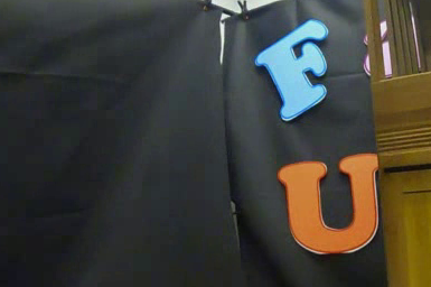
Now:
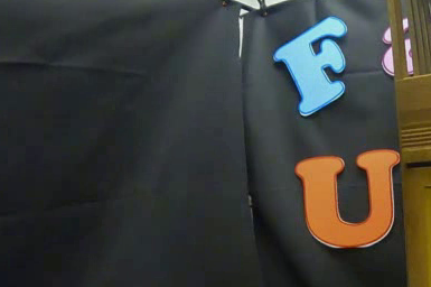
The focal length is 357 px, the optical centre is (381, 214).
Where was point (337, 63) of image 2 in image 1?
[318, 66]
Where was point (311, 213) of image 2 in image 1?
[295, 219]
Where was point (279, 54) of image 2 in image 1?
[260, 58]
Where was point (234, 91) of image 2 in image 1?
[216, 96]
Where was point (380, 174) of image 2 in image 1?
[363, 178]
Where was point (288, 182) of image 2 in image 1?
[271, 188]
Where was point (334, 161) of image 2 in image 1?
[316, 166]
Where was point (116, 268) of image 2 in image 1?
[101, 278]
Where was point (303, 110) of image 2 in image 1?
[285, 115]
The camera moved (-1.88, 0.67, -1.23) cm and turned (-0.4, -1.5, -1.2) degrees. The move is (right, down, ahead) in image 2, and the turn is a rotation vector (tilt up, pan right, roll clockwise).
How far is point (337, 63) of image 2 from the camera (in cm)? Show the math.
Same point in image 1: (318, 66)
Lens distortion: too large to triangulate
Depth ≈ 95.3 cm
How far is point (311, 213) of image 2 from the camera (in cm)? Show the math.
Same point in image 1: (295, 219)
Lens distortion: small
Without the rotation = (295, 219) rotated by (0.4, 1.5, 1.2) degrees = (305, 215)
Disparity in x = 305 - 311 = -6 px, too small to triangulate
Depth ≈ 100.0 cm
